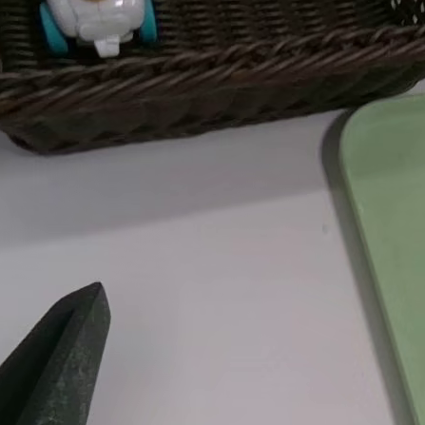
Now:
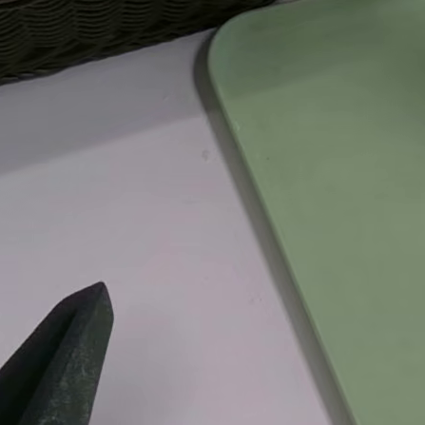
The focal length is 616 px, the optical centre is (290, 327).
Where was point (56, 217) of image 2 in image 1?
[184, 272]
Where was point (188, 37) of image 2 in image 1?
[321, 114]
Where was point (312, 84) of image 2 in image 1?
out of view
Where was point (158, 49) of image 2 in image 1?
[292, 123]
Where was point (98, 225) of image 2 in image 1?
[222, 285]
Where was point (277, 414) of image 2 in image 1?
out of view
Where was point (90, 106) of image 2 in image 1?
[226, 170]
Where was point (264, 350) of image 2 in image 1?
[363, 423]
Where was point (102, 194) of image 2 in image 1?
[228, 255]
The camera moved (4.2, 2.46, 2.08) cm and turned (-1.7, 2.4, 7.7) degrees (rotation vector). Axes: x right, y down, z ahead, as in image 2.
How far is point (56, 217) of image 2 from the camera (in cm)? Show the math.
In image 1: (184, 272)
Lens distortion: small
Without the rotation = (184, 272) rotated by (1.7, -2.4, -7.7) degrees = (149, 270)
Disparity in x = 149 - 56 = 93 px
Pixels from centre = 149 - 290 = -141 px
Depth = (focal length * move right - pixels from centre * move ahead) / disparity = (616 * 4.2 - (-141) * 2.08) / 93 = (2587.2 - (-293.28)) / 93 = 2880.48 / 93 = 31.0 cm
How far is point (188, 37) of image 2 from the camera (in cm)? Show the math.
In image 1: (321, 114)
Lens distortion: small
Without the rotation = (321, 114) rotated by (1.7, -2.4, -7.7) degrees = (265, 93)
Disparity in x = 265 - 188 = 77 px
Pixels from centre = 265 - 290 = -25 px
Depth = (focal length * move right - pixels from centre * move ahead) / disparity = (616 * 4.2 - (-25) * 2.08) / 77 = (2587.2 - (-52)) / 77 = 2639.2 / 77 = 34.3 cm
